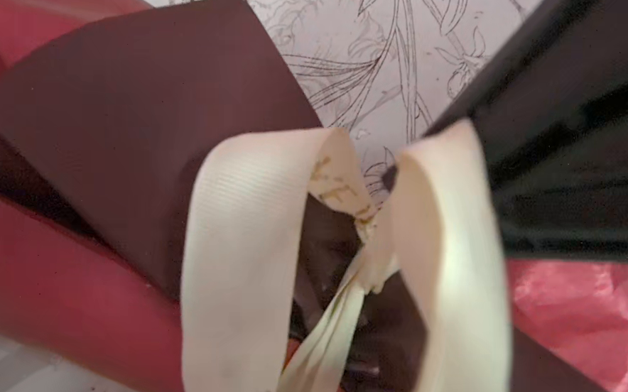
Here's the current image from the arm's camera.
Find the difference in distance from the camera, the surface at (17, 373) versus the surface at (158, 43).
45 millimetres.
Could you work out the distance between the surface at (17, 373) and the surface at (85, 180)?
90 millimetres or so.
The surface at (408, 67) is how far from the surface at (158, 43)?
The distance is about 133 millimetres.
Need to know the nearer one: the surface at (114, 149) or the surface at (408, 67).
Closer: the surface at (114, 149)
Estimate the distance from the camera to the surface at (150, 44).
Around 136 millimetres.
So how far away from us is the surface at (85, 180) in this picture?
Depth: 131 millimetres.
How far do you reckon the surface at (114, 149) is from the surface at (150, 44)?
Looks like 29 millimetres.
